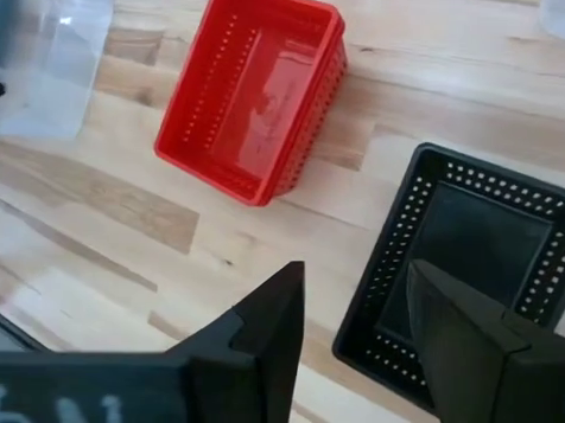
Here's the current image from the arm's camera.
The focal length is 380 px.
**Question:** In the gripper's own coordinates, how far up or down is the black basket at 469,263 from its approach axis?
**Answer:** 85 millimeters down

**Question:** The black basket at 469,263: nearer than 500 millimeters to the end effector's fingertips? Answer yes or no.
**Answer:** yes

